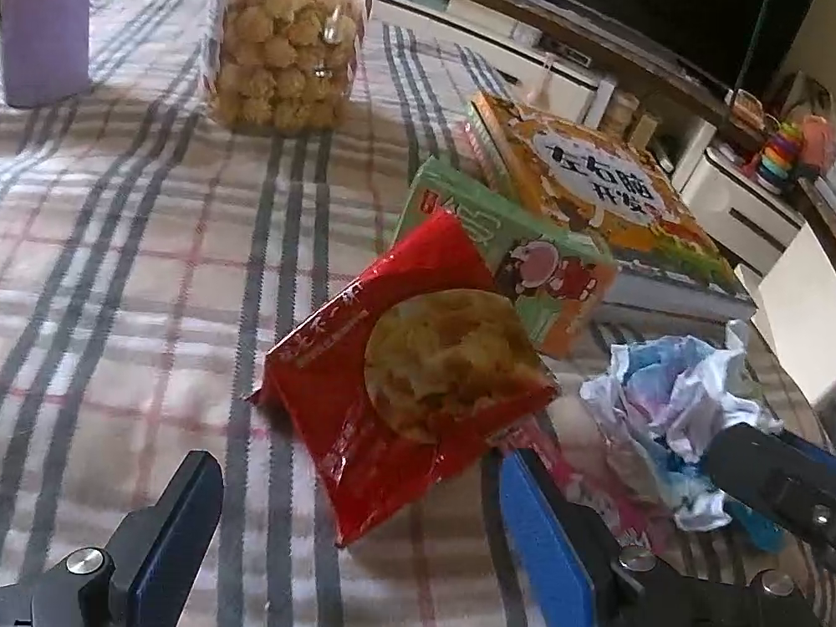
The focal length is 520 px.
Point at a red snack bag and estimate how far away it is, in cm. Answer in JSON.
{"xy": [406, 393], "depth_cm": 12.6}
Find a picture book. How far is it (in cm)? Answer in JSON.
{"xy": [598, 187], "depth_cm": 26.9}
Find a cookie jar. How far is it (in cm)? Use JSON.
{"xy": [293, 28], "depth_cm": 23.0}
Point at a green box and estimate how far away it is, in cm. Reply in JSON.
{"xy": [511, 246], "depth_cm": 18.2}
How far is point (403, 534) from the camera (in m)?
0.14
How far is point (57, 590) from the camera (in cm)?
6.1
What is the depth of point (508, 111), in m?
0.30
